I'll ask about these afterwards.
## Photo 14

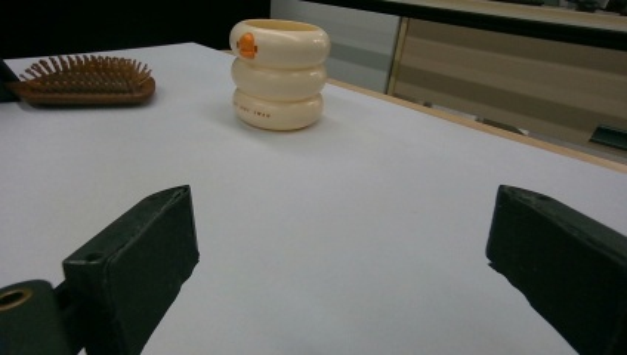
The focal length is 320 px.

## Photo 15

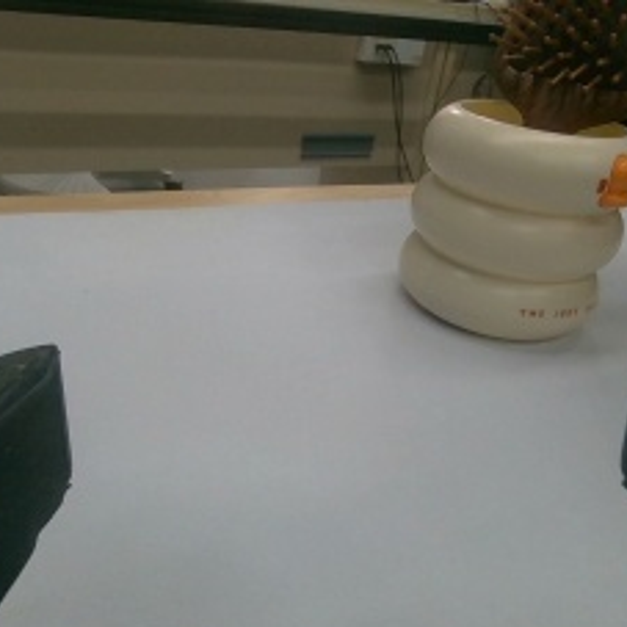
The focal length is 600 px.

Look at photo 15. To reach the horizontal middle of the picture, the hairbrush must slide left.
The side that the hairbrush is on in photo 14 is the left.
